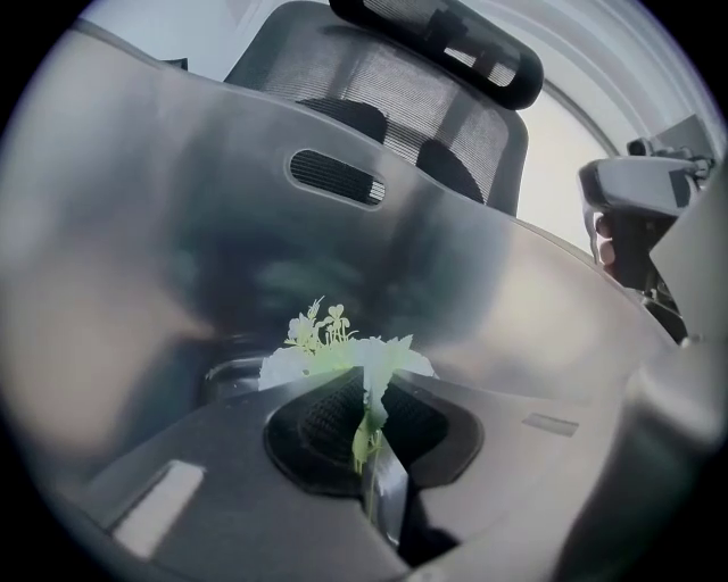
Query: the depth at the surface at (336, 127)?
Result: Its depth is about 9.4 cm.
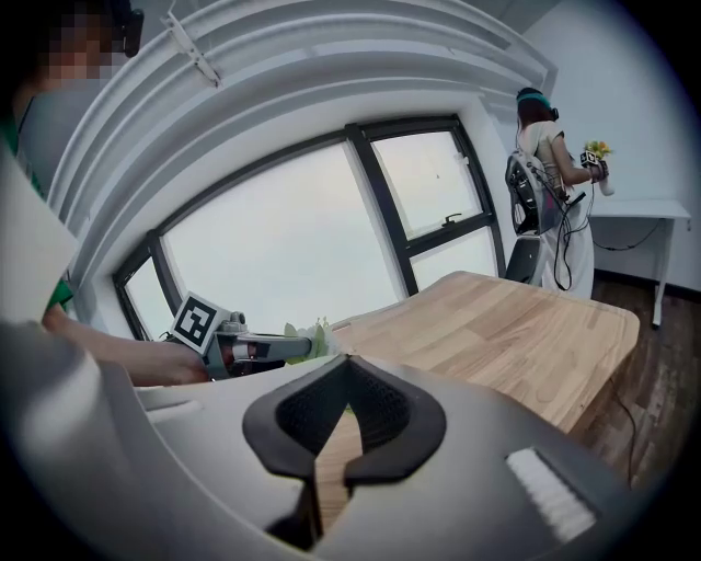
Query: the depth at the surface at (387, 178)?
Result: Its depth is about 99.2 cm.
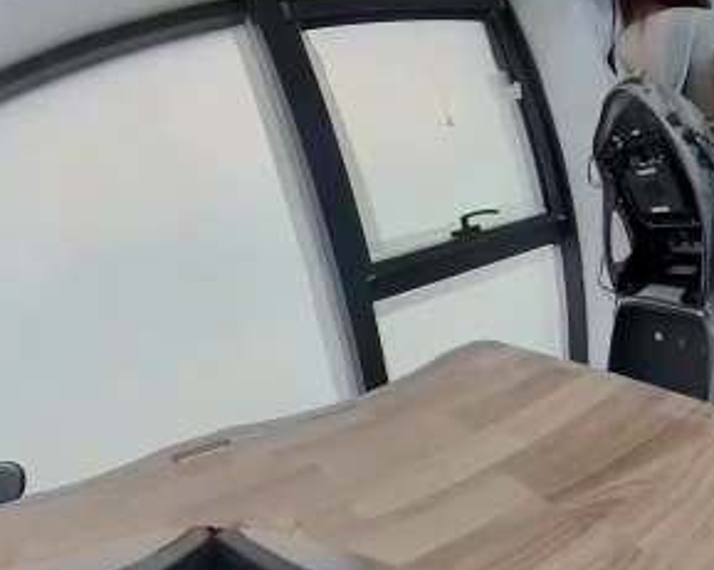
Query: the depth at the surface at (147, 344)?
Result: Its depth is about 89.8 cm.
